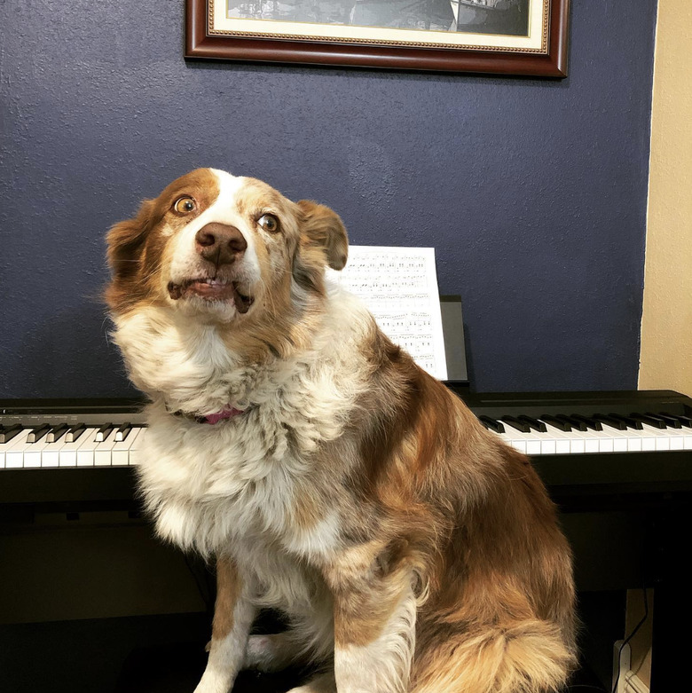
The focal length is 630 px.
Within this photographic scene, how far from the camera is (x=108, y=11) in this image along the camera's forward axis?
1923mm

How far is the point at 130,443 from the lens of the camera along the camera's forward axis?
133cm

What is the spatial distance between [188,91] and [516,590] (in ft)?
5.56

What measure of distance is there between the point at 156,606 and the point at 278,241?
4.19ft

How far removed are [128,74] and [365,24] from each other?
76cm

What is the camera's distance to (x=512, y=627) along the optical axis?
3.93ft

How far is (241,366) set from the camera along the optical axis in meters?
1.14

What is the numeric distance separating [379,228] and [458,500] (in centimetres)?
112

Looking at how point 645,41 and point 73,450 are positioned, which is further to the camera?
point 645,41

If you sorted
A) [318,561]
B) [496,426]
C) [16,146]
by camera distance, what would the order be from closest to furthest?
[318,561], [496,426], [16,146]

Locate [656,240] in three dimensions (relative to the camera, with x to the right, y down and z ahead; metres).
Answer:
(1.04, -0.36, 2.11)

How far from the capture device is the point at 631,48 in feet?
6.98

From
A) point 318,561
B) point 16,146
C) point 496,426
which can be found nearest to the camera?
point 318,561

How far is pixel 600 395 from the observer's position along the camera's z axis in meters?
1.83

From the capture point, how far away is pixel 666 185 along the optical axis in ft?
6.72

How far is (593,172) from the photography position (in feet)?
7.11

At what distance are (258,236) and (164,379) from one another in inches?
12.3

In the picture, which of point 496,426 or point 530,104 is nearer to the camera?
point 496,426

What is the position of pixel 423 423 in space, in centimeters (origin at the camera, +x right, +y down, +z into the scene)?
(15, 15, 124)

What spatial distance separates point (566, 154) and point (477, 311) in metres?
0.61

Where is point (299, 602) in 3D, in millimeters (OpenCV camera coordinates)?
(-91, 498, 1225)

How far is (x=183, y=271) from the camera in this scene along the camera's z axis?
104 centimetres

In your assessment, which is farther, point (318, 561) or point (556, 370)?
point (556, 370)
